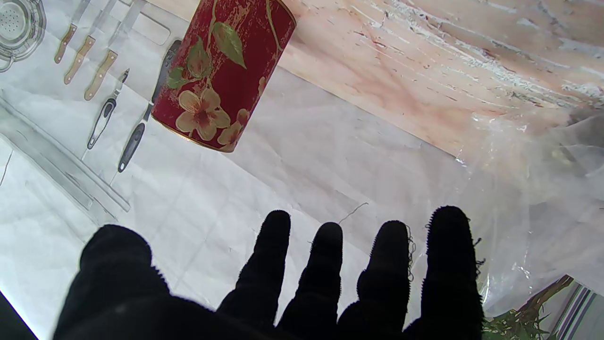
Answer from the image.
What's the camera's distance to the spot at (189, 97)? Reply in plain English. I'd estimate 24.9 centimeters.
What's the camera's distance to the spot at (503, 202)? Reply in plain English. I'd estimate 17.7 centimeters.
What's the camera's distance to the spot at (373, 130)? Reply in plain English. I'd estimate 53.6 centimeters.
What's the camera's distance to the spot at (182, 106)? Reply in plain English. I'd estimate 25.0 centimeters.
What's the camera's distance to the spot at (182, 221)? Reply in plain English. I'd estimate 60.1 centimeters.
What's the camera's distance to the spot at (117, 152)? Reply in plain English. I'd estimate 64.9 centimeters.
